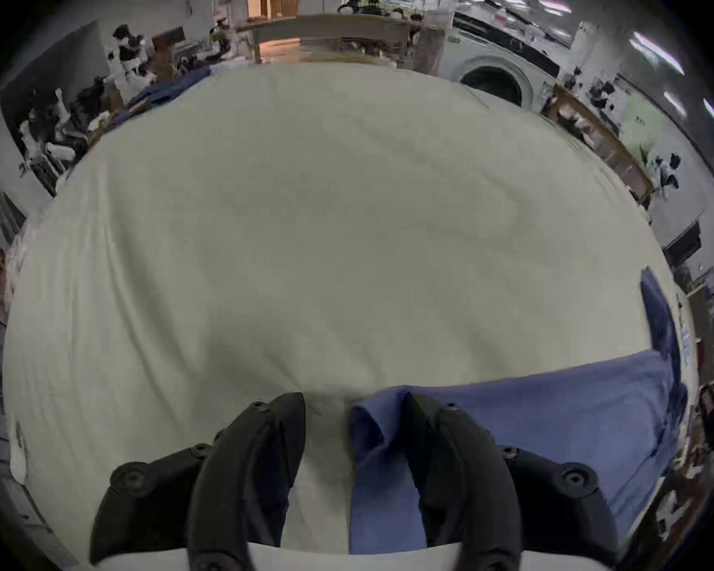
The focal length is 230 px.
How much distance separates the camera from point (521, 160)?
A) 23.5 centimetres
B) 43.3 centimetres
A
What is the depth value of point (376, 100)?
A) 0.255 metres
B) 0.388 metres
A
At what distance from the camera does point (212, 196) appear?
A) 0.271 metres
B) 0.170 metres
B
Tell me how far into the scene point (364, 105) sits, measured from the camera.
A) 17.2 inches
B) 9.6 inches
B
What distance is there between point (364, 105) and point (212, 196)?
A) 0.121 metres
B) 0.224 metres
B
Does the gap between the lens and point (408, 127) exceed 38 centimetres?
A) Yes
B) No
B
